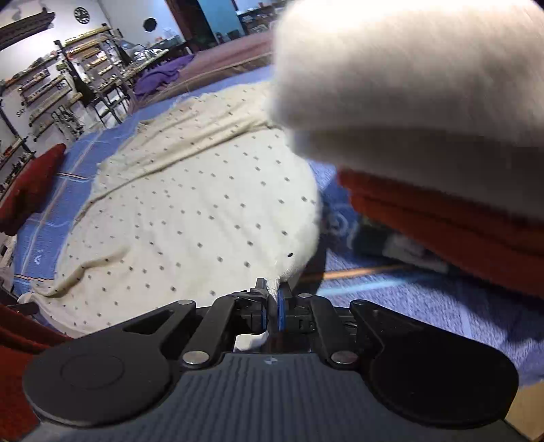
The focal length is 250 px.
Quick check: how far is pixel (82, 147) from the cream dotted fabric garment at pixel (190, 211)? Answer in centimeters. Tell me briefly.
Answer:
Around 61.5 cm, point to point.
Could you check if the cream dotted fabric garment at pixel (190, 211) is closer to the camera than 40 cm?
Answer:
Yes
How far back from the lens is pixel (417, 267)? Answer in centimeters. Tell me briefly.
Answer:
About 16.7 cm from the camera.
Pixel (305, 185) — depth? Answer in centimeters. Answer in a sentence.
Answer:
That's 26.2 cm.
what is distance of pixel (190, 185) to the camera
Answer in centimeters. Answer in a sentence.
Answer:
The depth is 33.1 cm.
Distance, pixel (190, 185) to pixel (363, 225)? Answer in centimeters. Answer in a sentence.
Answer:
The distance is about 24.1 cm.
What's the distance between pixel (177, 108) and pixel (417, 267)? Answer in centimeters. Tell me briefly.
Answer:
Around 58.1 cm.
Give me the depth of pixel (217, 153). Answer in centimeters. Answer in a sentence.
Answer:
It's roughly 36.6 cm from the lens.
